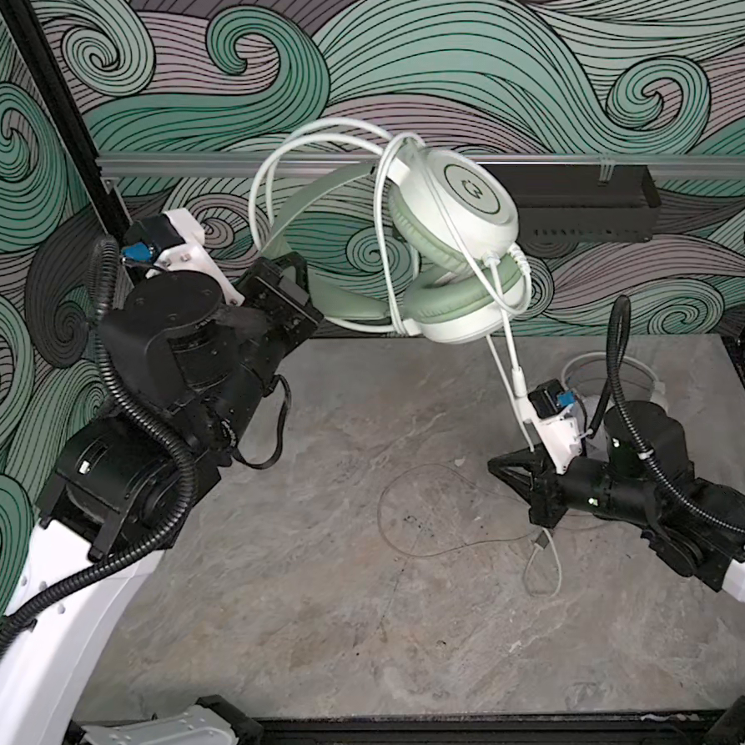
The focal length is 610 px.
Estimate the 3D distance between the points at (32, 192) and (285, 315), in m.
0.637
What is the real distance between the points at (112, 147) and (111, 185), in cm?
6.6
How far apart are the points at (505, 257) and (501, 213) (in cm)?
3.3
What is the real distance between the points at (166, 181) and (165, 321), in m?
0.799
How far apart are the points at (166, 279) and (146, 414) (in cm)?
8.4
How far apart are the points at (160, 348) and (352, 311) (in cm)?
20.4
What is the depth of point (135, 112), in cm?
93.1
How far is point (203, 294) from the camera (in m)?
0.369
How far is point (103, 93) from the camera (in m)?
0.906
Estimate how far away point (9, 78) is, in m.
0.815
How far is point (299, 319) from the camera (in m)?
0.473
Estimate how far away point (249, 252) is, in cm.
113.8
